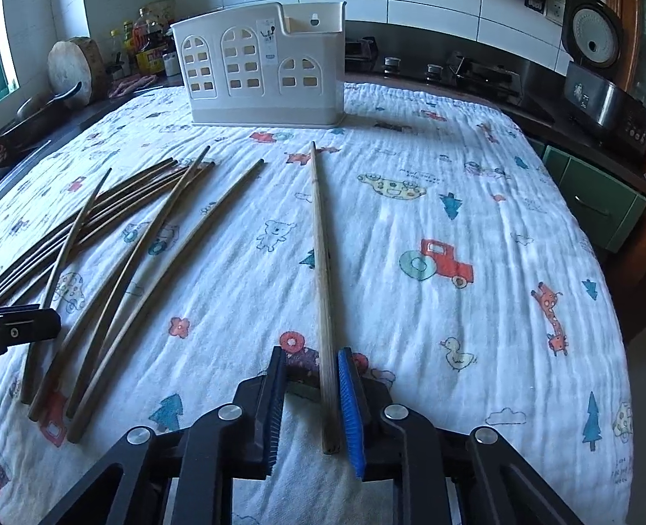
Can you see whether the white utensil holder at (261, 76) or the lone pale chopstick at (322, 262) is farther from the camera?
white utensil holder
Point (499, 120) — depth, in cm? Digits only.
37.1
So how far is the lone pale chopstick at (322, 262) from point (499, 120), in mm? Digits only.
412
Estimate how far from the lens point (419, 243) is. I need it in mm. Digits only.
175
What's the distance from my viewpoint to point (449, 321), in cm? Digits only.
13.8
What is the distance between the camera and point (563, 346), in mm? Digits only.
124
